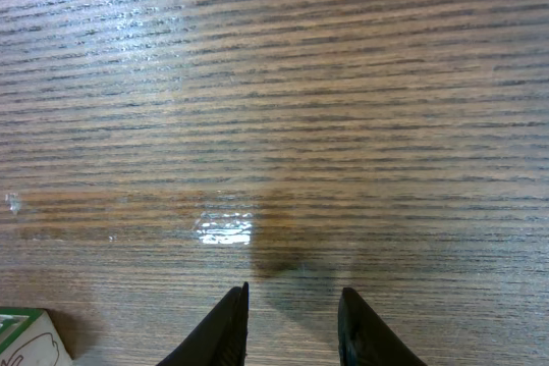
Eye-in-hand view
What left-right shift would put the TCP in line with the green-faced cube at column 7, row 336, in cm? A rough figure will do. left: 10cm
